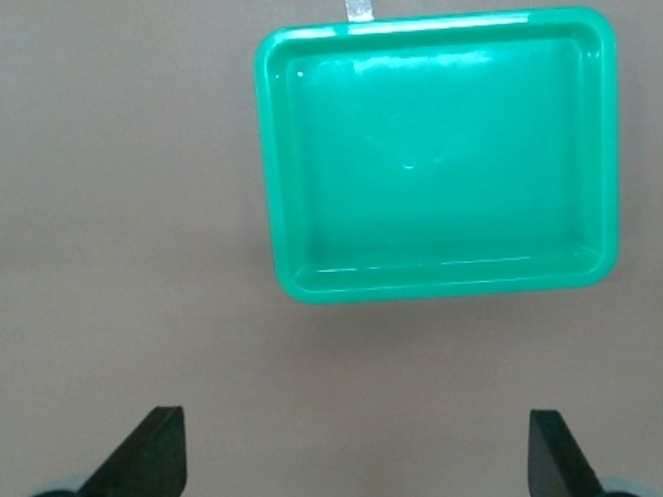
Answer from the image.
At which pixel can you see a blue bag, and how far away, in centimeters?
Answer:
I don't see any blue bag in this image.
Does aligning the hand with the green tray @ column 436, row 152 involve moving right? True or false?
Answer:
True
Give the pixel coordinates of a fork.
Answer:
There isn't a fork in this view.
